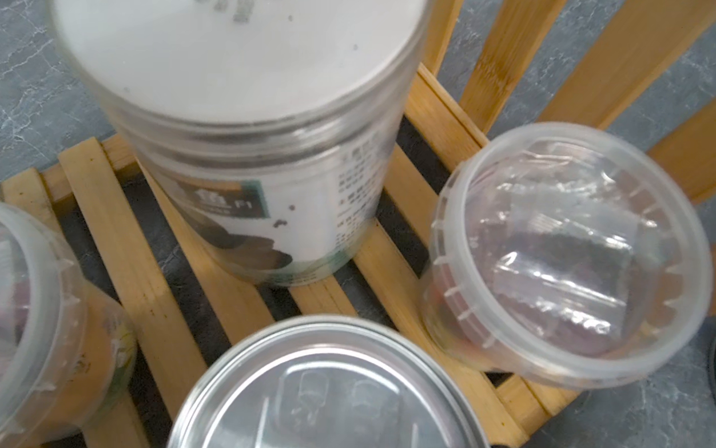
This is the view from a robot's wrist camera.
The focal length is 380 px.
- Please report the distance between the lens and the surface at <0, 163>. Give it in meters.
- Somewhere near 0.190m.
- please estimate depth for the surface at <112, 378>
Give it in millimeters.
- It's roughly 124mm from the lens.
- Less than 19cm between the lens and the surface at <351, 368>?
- Yes.
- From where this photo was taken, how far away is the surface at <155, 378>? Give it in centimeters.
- Roughly 14.1cm from the viewpoint.
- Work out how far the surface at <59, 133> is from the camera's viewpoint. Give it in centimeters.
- About 20.1cm.
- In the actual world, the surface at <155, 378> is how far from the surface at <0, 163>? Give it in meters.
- Somewhere around 0.150m.
